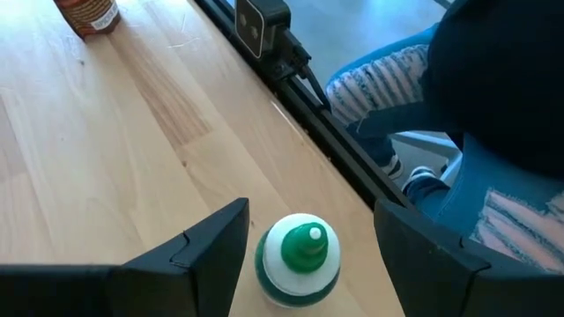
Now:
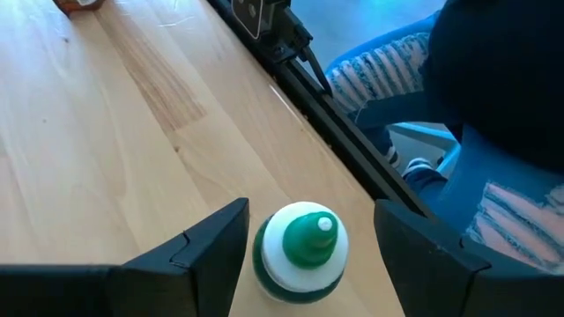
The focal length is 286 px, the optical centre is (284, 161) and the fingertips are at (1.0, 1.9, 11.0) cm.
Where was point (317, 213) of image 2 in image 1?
[309, 224]
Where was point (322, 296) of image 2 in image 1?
[318, 299]
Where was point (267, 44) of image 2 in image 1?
[268, 62]
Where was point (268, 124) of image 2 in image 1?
[270, 139]
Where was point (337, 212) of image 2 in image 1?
[332, 222]
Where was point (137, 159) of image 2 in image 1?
[148, 174]
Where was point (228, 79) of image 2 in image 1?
[232, 96]
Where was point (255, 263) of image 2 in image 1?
[257, 270]
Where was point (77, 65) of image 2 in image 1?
[92, 86]
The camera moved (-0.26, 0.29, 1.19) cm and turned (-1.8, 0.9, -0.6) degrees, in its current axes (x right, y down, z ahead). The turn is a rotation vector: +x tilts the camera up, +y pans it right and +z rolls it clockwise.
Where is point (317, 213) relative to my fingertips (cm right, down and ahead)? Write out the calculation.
Same point in image 1: (309, 224)
Lens distortion: small
Without the rotation = (309, 224) rotated by (1.8, -0.9, 0.6) degrees = (304, 215)
Disparity in x = 304 - 317 = -13 px
Pixels from centre = 304 - 284 = 20 px
Depth = (focal length · move right - pixels from centre · move ahead) / disparity = (286 · (-0.26) - 20 · 1.19) / (-13) = (-74.36 - 23.8) / (-13) = -98.16 / (-13) = 7.6 cm
Right of the camera = (x - centre x) · depth / focal length = (317 - 284) · 7.6 / 286 = 0.9 cm
Down from the camera = (y - centre y) · depth / focal length = (213 - 161) · 7.6 / 286 = 1.4 cm
Offset = (right, down, depth) - fingertips = (0.9, 1.4, 7.6) - (1.0, 1.9, 11.0) = (-0.1, -0.5, -3.4) cm
Between the fingers? maybe
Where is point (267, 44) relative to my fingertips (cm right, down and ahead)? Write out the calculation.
Same point in image 1: (268, 62)
Lens distortion: small
Without the rotation = (268, 62) rotated by (1.8, -0.9, 0.6) degrees = (264, 52)
Disparity in y = 52 - 44 = 8 px, too small to triangulate
Depth by eye ≈ 24.1 cm
Right of the camera = (x - centre x) · depth / focal length = (267 - 284) · 24.1 / 286 = -1.4 cm
Down from the camera = (y - centre y) · depth / focal length = (44 - 161) · 24.1 / 286 = -9.9 cm
Offset = (right, down, depth) - fingertips = (-1.4, -9.9, 24.1) - (1.0, 1.9, 11.0) = (-2.4, -11.8, 13.1) cm
Between the fingers? no
